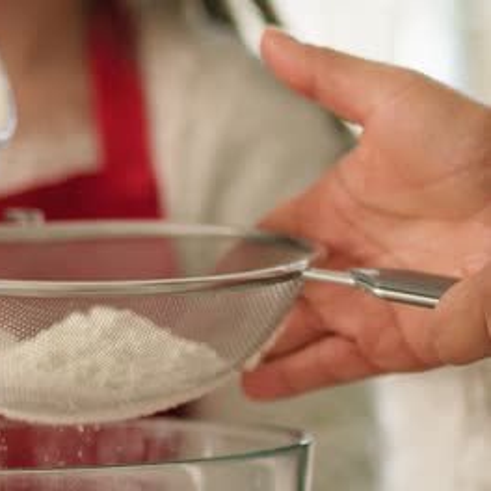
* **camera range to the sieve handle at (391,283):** 63.3 cm
